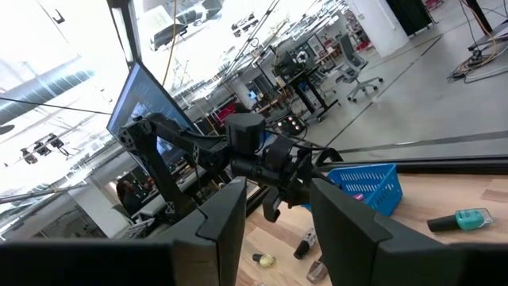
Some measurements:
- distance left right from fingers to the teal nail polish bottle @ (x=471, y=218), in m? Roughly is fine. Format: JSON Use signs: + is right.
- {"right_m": 0.24}
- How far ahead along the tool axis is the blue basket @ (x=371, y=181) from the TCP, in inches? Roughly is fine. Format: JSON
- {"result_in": 13}
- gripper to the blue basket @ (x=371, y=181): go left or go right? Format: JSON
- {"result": "right"}
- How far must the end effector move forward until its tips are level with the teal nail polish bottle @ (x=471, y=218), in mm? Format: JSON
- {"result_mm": 155}
